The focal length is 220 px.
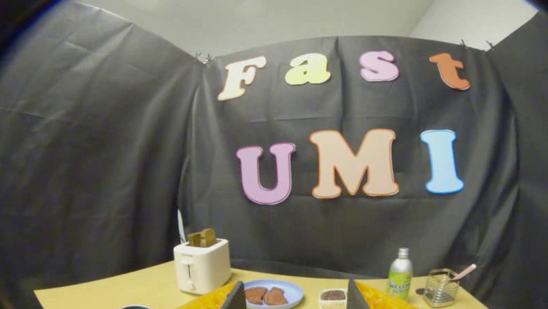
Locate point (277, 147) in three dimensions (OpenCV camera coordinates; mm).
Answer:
(15, -40, 1051)

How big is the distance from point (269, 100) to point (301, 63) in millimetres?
309

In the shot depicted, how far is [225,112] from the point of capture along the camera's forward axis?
128.6cm

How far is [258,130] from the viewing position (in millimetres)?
1138

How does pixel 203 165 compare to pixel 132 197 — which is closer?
pixel 132 197

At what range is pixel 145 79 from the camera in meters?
1.066

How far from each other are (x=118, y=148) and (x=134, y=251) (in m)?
0.562

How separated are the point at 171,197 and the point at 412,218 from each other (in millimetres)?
1198

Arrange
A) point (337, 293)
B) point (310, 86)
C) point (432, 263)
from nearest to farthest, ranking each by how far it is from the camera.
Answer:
1. point (337, 293)
2. point (432, 263)
3. point (310, 86)

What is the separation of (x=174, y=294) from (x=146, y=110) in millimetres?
1027

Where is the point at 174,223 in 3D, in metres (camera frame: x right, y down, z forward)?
(-0.578, 0.413, 1.133)

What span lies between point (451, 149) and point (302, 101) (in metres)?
0.725

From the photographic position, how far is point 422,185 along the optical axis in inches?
28.76

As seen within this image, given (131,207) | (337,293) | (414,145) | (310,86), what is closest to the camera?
(337,293)

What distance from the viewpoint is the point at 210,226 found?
3.649 ft

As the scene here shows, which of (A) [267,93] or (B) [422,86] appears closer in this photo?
(B) [422,86]

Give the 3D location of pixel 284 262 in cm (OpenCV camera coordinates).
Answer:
(3.7, 54.1, 88.3)

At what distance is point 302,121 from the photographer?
3.416 ft

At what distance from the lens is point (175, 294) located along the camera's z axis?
50.7 cm

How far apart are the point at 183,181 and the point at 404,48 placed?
4.948ft

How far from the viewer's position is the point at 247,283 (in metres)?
0.560

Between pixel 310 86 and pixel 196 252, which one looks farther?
pixel 310 86

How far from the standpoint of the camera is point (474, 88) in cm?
71.7
